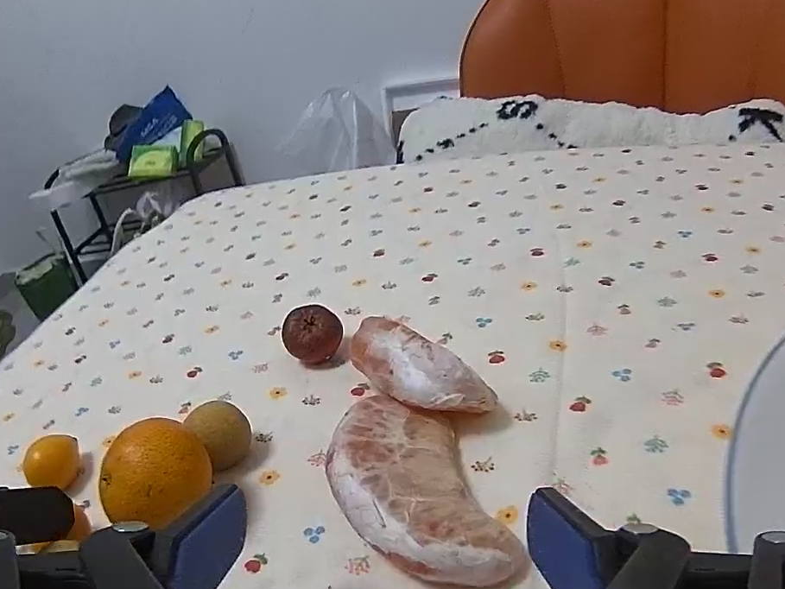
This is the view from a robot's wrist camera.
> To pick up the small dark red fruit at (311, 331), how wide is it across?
~1.0 inches.
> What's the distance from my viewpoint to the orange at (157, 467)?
~7.7 inches.
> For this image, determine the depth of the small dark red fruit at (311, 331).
~10.8 inches.
